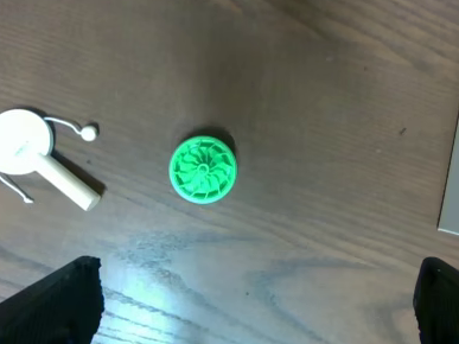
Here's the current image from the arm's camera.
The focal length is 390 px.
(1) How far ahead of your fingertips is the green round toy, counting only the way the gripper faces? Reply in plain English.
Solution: The green round toy is 187 millimetres ahead.
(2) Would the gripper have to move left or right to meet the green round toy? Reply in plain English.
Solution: The answer is left.
